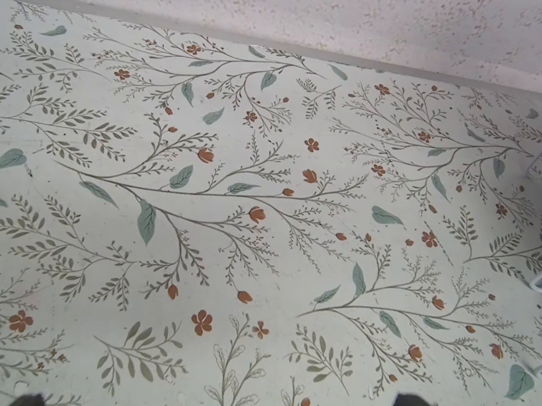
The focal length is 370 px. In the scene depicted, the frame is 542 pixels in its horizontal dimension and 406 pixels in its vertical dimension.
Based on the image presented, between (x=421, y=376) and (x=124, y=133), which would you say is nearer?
(x=421, y=376)

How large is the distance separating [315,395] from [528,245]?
28.5 cm

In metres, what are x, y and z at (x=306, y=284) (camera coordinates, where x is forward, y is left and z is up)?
(0.319, -0.027, -0.064)

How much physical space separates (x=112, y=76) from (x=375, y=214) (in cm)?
29.8

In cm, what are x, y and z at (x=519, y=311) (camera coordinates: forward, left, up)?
(37.3, -22.1, -9.3)

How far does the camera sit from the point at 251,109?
15.97 inches

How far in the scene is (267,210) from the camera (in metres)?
0.344

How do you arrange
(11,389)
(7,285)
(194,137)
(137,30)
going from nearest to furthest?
(11,389) < (7,285) < (194,137) < (137,30)

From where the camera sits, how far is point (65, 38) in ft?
1.241

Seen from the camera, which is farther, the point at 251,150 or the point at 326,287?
the point at 251,150

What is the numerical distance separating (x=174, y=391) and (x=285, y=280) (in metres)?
0.119

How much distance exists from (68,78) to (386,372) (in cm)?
38.3

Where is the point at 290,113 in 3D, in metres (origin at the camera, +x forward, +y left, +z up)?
(0.419, -0.017, 0.093)

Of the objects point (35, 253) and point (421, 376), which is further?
point (421, 376)

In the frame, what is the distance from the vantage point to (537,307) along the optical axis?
38.1cm

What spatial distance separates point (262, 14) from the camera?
48.6 cm

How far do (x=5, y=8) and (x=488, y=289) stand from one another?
562mm

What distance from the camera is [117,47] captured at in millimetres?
394

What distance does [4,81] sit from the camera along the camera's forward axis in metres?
0.328

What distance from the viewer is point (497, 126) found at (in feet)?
1.699

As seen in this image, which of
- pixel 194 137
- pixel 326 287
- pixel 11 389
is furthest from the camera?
pixel 194 137

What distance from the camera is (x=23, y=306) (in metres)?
0.240

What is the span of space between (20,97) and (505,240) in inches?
19.58
